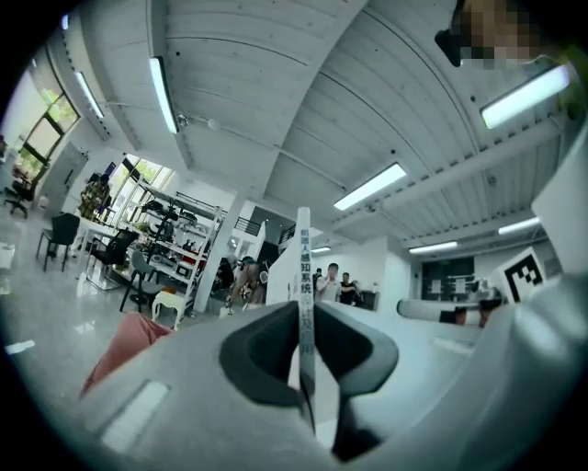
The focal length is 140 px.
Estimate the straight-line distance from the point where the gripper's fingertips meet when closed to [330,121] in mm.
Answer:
1870

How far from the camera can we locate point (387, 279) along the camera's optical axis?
3.047 metres

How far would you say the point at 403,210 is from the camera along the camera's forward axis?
7.830ft

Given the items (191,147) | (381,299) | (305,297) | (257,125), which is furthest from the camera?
(381,299)

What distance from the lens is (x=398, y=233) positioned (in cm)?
325.0

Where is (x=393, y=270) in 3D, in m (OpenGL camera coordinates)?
(2.516, -0.984, -3.225)

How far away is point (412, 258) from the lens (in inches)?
149.49

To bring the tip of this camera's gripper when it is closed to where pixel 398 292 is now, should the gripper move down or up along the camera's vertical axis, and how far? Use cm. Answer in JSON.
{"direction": "down", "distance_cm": 157.5}

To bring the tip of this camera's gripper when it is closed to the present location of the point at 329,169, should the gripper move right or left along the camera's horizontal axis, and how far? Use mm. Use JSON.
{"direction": "right", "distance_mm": 469}

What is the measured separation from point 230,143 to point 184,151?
3.707ft

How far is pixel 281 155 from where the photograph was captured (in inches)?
79.36

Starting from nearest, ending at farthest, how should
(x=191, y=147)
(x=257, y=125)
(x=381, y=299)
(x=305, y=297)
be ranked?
1. (x=305, y=297)
2. (x=257, y=125)
3. (x=191, y=147)
4. (x=381, y=299)

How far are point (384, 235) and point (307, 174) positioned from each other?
8.746 ft

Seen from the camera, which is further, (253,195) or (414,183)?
(253,195)

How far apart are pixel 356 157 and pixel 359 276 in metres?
3.057

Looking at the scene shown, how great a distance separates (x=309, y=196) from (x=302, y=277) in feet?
9.536

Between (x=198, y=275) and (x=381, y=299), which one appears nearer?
(x=198, y=275)

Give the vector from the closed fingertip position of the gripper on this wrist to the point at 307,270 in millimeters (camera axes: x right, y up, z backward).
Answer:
(-2, 27, 12)

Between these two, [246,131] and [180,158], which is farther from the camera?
[180,158]

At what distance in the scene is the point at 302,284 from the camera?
0.316ft

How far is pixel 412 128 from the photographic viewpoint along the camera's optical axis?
1049mm

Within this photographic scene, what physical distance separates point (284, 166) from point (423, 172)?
216.6 centimetres

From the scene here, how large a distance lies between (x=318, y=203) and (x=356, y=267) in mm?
2181

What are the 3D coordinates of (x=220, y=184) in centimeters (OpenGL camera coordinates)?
(-171.8, 109.1, -271.2)

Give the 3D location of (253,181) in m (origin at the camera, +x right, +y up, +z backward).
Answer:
(-0.995, 1.132, -2.802)

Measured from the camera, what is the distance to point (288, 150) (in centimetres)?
188.0

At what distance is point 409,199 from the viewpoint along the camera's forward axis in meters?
1.864
